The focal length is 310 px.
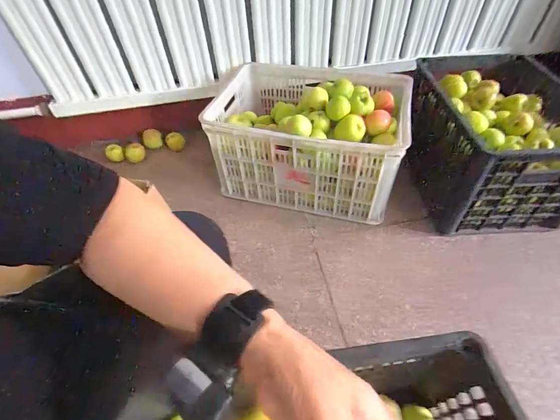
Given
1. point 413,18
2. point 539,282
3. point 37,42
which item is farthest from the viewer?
point 413,18

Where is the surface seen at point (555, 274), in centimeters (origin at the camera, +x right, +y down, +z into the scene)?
(70.1, 16.3, 78.3)

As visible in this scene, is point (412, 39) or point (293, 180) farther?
point (412, 39)

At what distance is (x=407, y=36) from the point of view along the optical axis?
1204 mm

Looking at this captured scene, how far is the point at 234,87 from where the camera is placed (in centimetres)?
98.4

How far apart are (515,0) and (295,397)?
4.857 feet

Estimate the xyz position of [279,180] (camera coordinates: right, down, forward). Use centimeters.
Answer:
(-0.2, -8.8, 90.3)

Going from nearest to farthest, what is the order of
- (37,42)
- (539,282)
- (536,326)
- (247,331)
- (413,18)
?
(247,331) < (536,326) < (539,282) < (37,42) < (413,18)

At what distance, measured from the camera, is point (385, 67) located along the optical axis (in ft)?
3.59

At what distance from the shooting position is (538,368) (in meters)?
0.64

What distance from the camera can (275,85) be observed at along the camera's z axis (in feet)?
3.50

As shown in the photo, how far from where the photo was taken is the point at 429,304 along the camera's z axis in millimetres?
741

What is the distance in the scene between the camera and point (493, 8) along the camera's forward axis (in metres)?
1.09

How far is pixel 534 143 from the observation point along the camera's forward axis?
2.423 feet

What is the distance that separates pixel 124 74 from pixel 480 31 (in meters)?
1.28

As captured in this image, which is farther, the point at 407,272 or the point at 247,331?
the point at 407,272

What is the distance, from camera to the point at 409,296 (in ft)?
2.48

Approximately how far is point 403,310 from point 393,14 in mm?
1103

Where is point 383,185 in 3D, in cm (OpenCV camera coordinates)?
(26.8, -6.5, 79.5)

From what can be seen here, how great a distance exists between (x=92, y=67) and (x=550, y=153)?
1300 millimetres

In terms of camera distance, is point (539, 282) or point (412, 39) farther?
point (412, 39)

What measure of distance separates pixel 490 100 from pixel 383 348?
0.79 meters

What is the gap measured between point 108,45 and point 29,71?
0.31 meters
